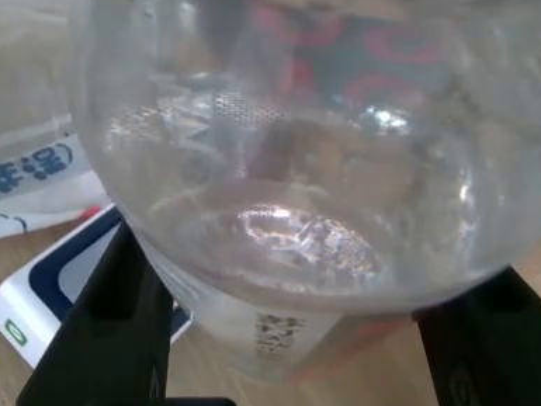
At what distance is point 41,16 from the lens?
333mm

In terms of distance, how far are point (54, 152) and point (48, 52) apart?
82 mm

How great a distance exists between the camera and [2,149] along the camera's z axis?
328 millimetres

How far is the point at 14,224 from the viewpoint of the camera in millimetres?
269

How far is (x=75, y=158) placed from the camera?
1.143ft

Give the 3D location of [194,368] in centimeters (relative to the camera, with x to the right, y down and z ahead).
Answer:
(-5.5, 11.8, 32.6)

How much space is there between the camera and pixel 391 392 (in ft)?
1.368

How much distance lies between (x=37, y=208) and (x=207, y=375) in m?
0.165

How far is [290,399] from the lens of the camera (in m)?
0.360

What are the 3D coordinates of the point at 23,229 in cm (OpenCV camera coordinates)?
(-15.1, 1.6, 27.2)

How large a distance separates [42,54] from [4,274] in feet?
0.586

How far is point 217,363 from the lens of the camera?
13.32 inches

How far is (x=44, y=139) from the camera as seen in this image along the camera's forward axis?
349mm

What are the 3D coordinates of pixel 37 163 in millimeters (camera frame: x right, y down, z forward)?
(-175, -30, 333)

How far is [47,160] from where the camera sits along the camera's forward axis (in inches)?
13.34

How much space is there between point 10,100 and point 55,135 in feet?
0.139
